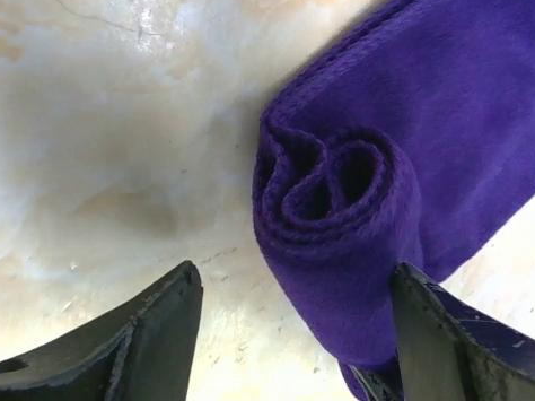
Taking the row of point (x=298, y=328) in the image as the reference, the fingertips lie above it.
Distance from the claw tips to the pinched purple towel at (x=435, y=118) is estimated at 0.072 meters.
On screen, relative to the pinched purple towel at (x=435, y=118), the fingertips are lower.
